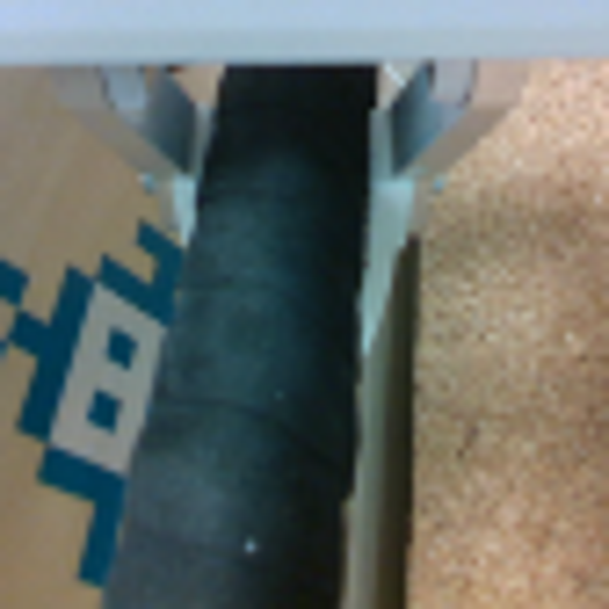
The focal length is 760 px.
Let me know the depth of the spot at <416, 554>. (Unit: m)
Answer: 0.233 m
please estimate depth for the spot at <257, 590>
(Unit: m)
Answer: 0.098 m
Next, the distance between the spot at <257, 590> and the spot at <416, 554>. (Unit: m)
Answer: 0.146 m
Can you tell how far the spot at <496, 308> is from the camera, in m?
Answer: 0.257 m
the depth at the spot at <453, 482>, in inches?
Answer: 9.3 in
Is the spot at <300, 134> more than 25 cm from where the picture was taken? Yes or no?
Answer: no
